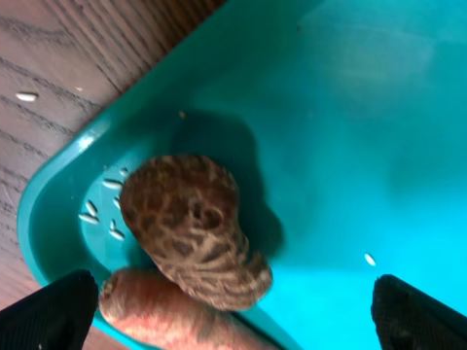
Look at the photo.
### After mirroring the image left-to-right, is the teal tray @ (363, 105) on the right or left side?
Left

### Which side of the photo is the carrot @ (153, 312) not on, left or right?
Right

